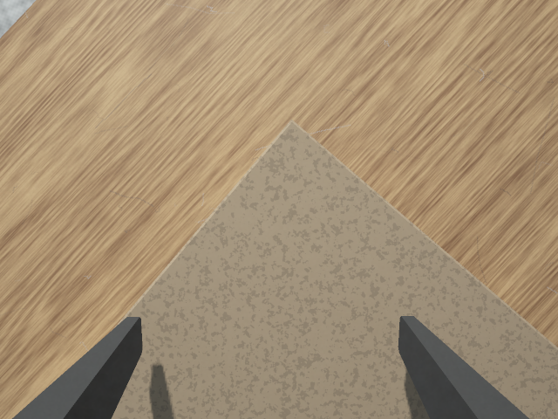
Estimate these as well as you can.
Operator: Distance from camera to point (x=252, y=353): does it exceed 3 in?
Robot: Yep
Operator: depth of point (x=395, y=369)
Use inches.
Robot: Around 7 in
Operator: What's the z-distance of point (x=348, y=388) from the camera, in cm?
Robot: Around 17 cm
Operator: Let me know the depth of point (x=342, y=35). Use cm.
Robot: Around 22 cm
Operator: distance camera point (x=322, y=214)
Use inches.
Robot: Around 7 in
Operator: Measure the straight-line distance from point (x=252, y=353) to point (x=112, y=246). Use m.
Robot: Around 0.09 m
